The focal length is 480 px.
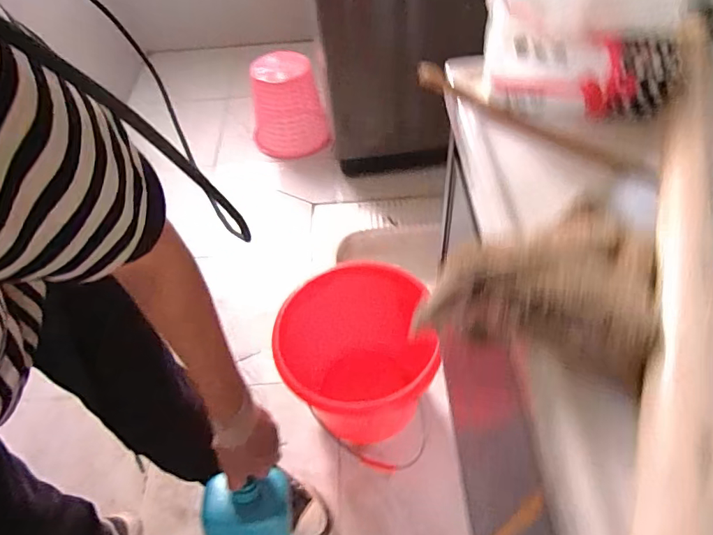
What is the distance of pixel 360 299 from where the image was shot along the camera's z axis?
1002mm

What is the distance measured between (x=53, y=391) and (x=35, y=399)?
0.140ft

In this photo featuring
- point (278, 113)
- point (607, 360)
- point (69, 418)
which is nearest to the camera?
point (607, 360)

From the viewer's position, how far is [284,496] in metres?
0.57

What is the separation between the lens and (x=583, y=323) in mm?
212

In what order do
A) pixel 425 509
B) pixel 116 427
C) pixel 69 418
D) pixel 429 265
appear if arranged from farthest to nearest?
1. pixel 429 265
2. pixel 69 418
3. pixel 425 509
4. pixel 116 427

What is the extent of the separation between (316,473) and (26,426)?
0.60 m

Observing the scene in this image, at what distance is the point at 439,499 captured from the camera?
922 millimetres

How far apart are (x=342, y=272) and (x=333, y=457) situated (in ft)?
1.28

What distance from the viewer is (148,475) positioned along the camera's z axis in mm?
984

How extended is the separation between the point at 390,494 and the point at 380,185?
95.0cm

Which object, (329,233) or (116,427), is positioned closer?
(116,427)

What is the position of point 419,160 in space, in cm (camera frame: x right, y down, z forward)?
(19.7, -33.3, 148.2)

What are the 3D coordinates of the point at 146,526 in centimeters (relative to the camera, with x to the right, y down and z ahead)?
(-41.2, 50.9, 94.2)

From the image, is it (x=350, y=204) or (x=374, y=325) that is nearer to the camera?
(x=374, y=325)

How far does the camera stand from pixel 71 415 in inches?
40.67

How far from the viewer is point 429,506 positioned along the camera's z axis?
921mm

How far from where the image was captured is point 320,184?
1.59 m

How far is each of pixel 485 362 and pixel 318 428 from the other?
39.0 cm

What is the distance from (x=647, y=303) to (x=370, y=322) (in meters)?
0.85

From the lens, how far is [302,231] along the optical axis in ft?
4.97

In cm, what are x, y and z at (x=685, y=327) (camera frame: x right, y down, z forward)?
(16.8, 3.0, 23.9)

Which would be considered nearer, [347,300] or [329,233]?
[347,300]
